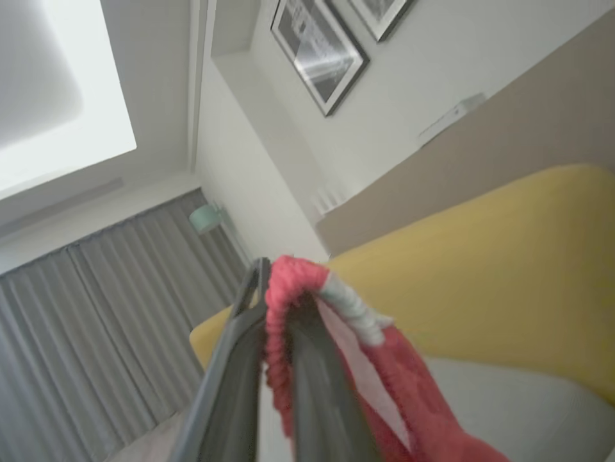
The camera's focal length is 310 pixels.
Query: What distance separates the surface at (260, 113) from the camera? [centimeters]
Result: In camera coordinates, the surface at (260, 113) has a depth of 202.4 cm.
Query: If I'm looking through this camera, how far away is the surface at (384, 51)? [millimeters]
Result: From the lens, the surface at (384, 51) is about 1377 mm away.
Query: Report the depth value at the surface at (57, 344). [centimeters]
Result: The distance from the camera to the surface at (57, 344) is 276.6 cm.
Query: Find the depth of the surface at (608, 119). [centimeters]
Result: The depth of the surface at (608, 119) is 70.1 cm.
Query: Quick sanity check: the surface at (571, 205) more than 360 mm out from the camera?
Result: Yes.
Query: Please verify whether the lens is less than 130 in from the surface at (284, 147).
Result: Yes.
